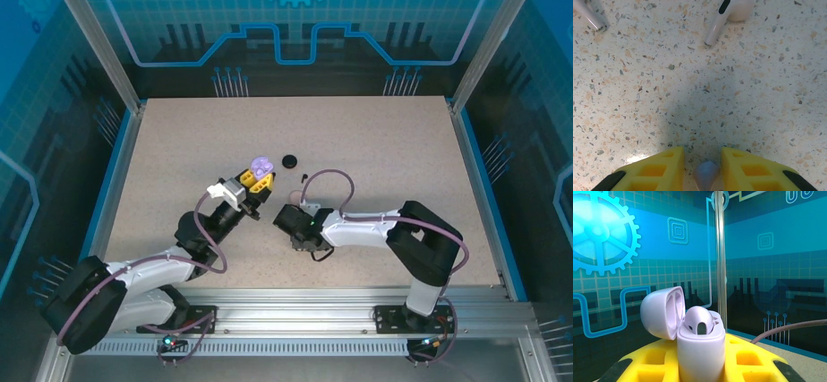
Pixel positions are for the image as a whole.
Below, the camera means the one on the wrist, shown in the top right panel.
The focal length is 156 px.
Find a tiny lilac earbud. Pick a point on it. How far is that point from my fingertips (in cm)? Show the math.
Where the fingertips would meet: pixel (702, 155), depth: about 9.3 cm
Tiny lilac earbud: pixel (706, 175), depth: about 8.7 cm
Forward = object depth - fingertip depth = 8.7 - 9.3 = -0.6 cm
Right of the fingertips: about 0.2 cm
Down from the fingertips: about 0.9 cm
Total distance = sqrt(forward^2 + right^2 + down^2) = sqrt((-0.6)^2 + 0.2^2 + 0.9^2) = 1.1 cm
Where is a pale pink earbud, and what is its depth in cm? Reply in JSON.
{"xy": [739, 10], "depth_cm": 7.9}
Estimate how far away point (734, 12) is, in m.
0.079
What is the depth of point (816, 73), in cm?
8.6
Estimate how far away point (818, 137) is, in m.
0.089
